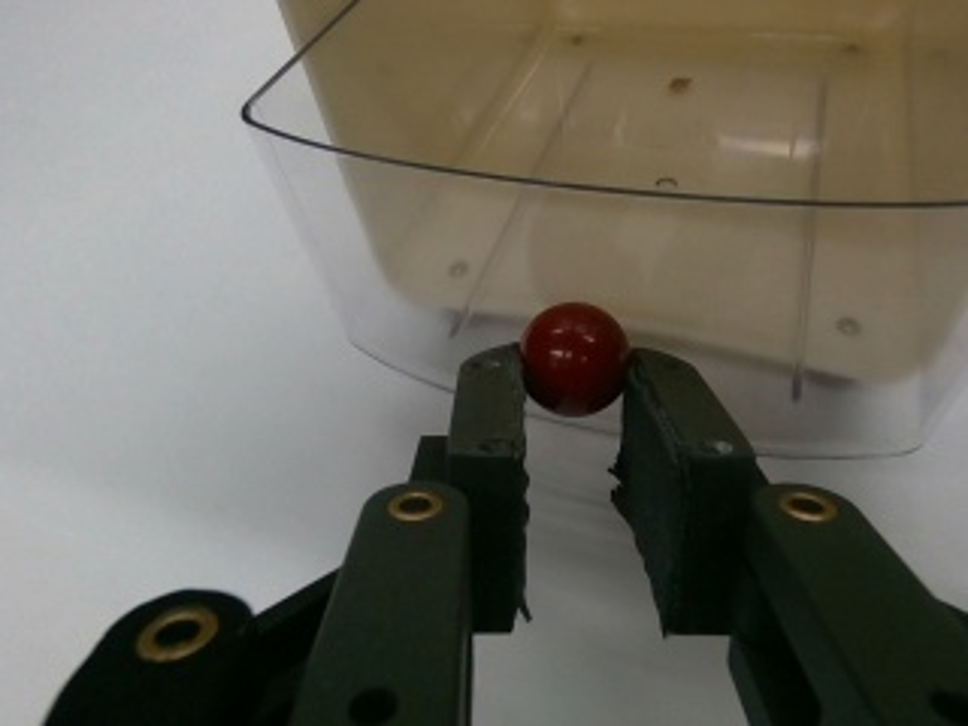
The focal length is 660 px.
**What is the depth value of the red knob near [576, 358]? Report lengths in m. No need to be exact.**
0.10 m

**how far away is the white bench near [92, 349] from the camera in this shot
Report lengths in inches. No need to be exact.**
8 in

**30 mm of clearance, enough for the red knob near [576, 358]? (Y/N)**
Y

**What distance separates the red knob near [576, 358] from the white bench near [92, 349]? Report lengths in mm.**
177 mm

